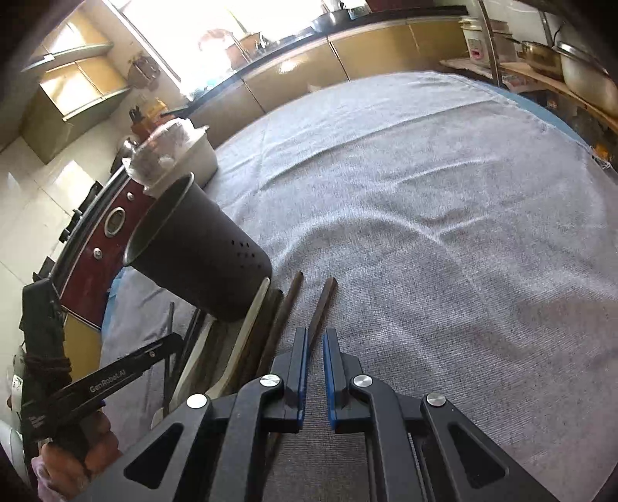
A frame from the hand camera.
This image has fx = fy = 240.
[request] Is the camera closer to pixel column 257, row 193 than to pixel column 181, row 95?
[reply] Yes
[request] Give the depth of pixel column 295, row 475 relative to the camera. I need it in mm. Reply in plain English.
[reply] The camera is 106 millimeters from pixel column 295, row 475.
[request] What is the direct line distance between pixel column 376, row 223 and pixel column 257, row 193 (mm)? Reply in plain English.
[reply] Somewhere around 175 millimeters.
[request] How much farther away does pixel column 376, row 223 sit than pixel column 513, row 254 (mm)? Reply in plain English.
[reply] Pixel column 376, row 223 is farther by 62 millimeters.
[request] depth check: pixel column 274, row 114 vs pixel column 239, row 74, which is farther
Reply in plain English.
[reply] Pixel column 239, row 74, I'd say.
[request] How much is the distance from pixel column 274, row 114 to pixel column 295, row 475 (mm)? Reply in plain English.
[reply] Around 658 millimeters, point to point.
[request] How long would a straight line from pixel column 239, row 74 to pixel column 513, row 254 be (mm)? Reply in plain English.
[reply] Roughly 1149 millimeters in a straight line.
